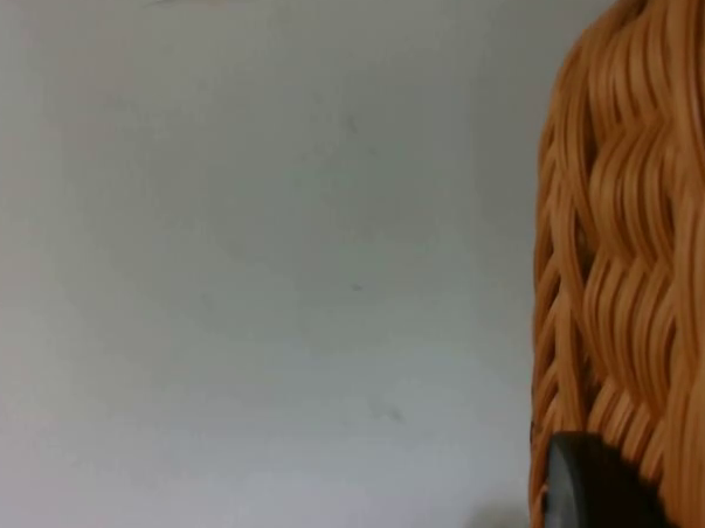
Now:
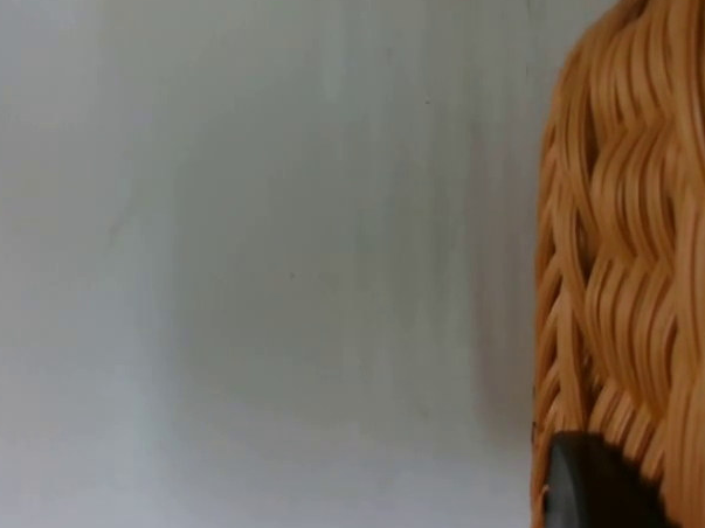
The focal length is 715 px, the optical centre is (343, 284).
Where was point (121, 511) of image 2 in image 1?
out of view
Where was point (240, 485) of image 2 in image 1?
[52, 334]
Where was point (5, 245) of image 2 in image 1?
out of view
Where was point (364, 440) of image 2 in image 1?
[155, 316]
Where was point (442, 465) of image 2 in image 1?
[220, 344]
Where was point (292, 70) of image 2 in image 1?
[108, 50]
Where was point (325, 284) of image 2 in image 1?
[127, 199]
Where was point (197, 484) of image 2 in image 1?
[18, 328]
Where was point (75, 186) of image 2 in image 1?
out of view
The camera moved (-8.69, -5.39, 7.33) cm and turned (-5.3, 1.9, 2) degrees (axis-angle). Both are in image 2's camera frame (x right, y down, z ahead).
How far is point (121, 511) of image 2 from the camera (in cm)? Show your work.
Same point in image 1: out of view, so can't triangulate
Depth by eye ≈ 17.2 cm
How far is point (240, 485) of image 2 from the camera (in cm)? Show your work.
Same point in image 1: (52, 334)
Lens distortion: small
With the camera's turn undone = (52, 334) rotated by (5.3, -1.9, -2) degrees = (26, 279)
Shift in x = 26 − 240 = -214 px
Pixels from centre = 26 − 343 = -317 px
Depth = (focal length × move right − pixels from centre × move ahead) ÷ shift = (715 × (-8.69) − (-317) × 7.33) ÷ (-214) = (-6213.35 − (-2323.61)) ÷ (-214) = -3889.74 ÷ (-214) = 18.2 cm
